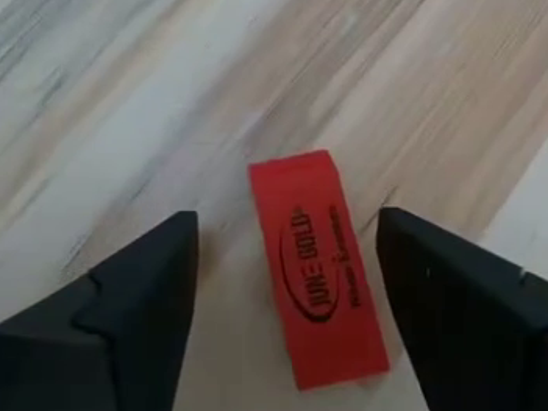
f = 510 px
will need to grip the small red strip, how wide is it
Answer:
0.8 inches
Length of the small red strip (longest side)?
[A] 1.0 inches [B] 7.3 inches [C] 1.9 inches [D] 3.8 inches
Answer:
[C]
